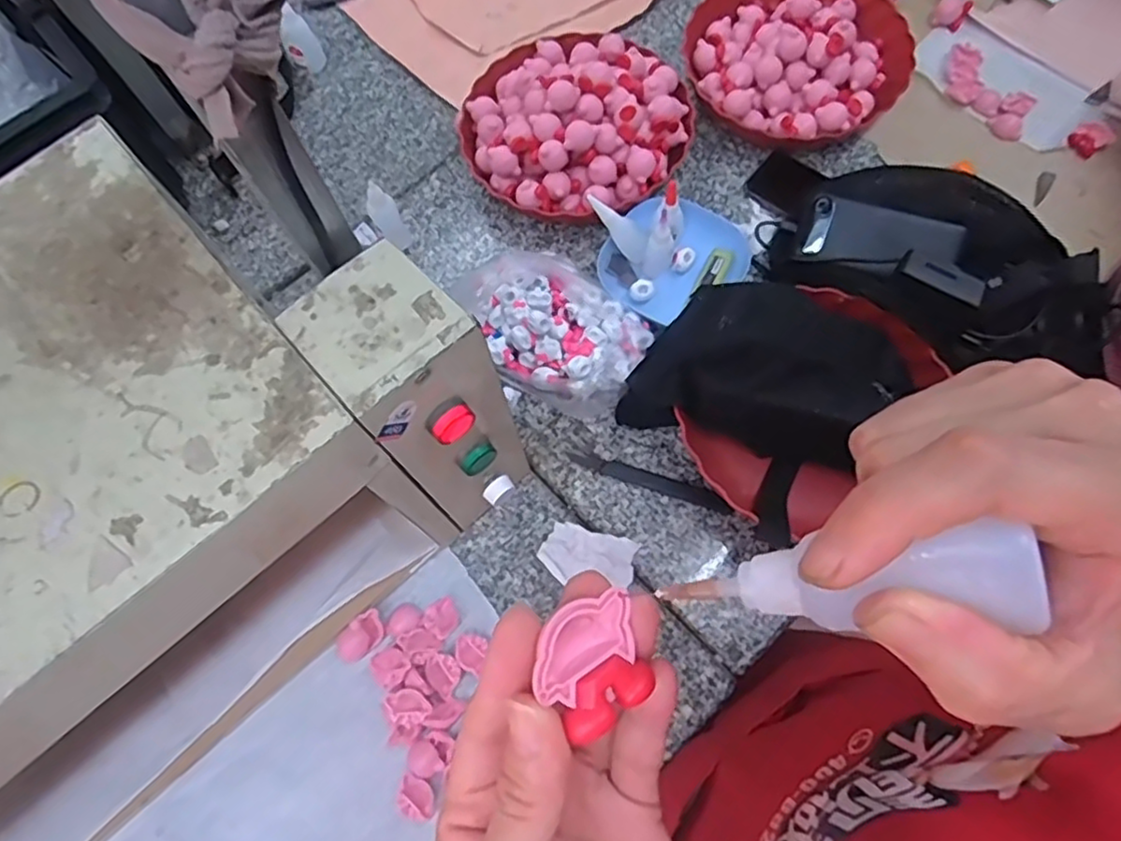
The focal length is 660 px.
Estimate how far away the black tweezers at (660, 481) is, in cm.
61.7
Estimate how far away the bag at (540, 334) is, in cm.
65.2
